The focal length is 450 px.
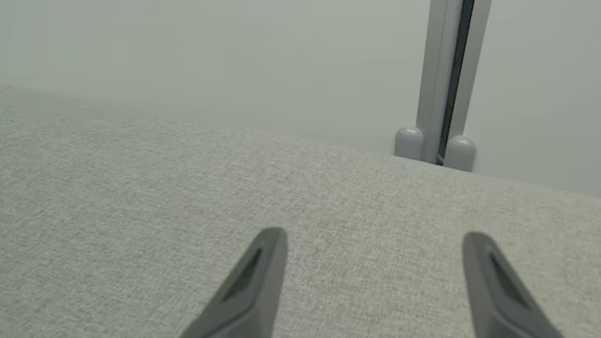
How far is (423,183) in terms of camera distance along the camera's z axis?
282 mm

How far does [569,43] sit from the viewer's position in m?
0.454

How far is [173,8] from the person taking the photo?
2.176 ft

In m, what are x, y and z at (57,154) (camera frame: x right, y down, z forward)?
(-0.157, -0.008, 0.323)

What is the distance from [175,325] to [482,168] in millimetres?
491

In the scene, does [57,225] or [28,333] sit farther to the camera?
[57,225]

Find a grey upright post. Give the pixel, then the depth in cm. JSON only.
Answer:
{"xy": [458, 22], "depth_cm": 51.4}

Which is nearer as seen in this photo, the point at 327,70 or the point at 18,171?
the point at 18,171

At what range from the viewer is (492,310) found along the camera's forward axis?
77mm

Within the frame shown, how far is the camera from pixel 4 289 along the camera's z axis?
214 millimetres

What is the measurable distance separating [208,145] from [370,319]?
0.198m

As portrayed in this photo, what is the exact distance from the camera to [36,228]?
251 millimetres

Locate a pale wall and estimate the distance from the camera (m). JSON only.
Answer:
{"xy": [116, 4], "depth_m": 0.701}

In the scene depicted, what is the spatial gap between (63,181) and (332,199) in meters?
0.160

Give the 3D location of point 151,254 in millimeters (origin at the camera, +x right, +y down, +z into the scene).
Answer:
(-72, 42, 229)

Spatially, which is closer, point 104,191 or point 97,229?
point 97,229

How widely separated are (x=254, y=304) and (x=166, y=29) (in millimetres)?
667

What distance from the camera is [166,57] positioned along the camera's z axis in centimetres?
71.5

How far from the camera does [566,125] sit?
496 millimetres
